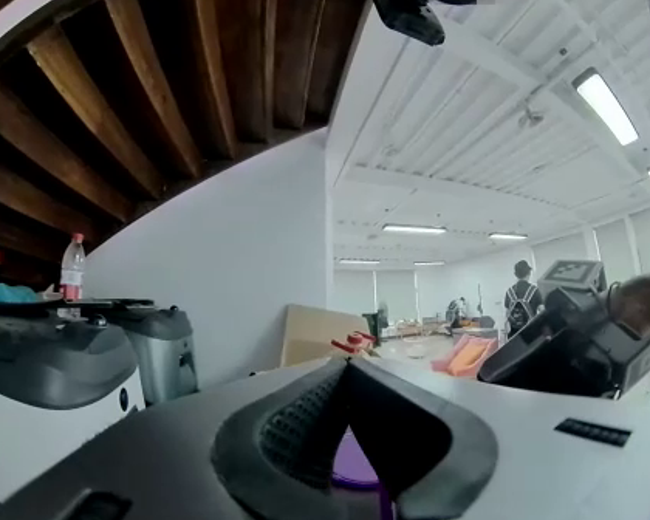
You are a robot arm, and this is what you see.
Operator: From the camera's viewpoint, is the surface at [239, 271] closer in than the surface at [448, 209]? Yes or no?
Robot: yes
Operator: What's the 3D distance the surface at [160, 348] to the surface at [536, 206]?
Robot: ~16.4 feet
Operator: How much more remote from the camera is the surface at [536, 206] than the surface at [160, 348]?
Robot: ~7.2 feet
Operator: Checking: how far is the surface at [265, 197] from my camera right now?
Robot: ~5.1 feet
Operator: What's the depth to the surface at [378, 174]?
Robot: ~8.3 feet
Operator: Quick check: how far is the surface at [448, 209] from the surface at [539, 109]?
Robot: ~8.2 feet
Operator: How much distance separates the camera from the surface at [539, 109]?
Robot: ~3.4 feet
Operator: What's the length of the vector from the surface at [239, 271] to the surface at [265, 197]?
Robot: ~1.8 feet
